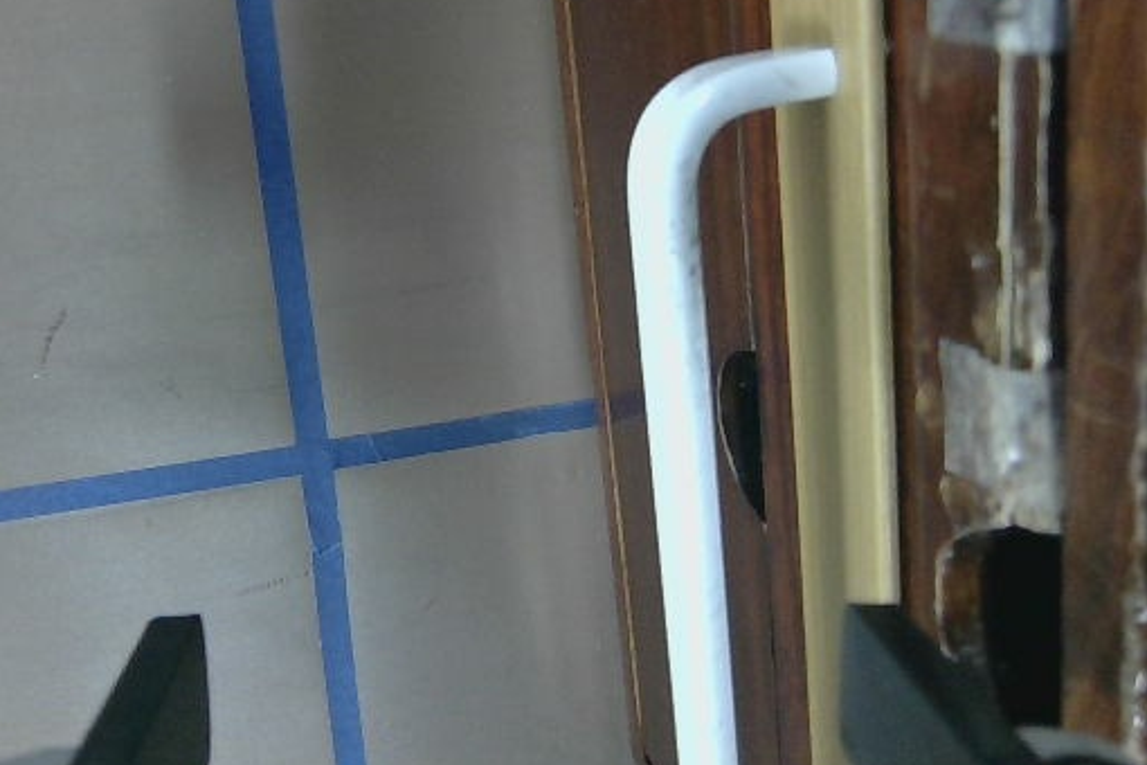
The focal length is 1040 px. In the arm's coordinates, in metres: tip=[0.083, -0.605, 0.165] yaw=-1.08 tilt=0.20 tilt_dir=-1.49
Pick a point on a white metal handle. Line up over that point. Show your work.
White metal handle: pixel (723, 91)
Going straight down, the gripper lands at: (381, 345)
Error right in the picture ≈ 0.034 m
Error up in the picture ≈ 0.081 m
Picture right, in the arm's axes = (cos(yaw), sin(yaw)) = (cos(-1.08), sin(-1.08)) = (0.471, -0.882)
Picture up, in the arm's axes = (-sin(yaw), cos(yaw)) = (0.882, 0.471)
Move = error right * picture right + error up * picture up = 0.034 * (0.471, -0.882) + 0.081 * (0.882, 0.471) = (0.087, 0.008) m
Target = tip + move = (0.083, -0.605) + (0.087, 0.008) = (0.170, -0.597) m
Length of the move = sqrt(0.087^2 + 0.008^2) = 0.087 m
Lined up before moving (within 0.02 m)? 0.087 >= 0.02, so no
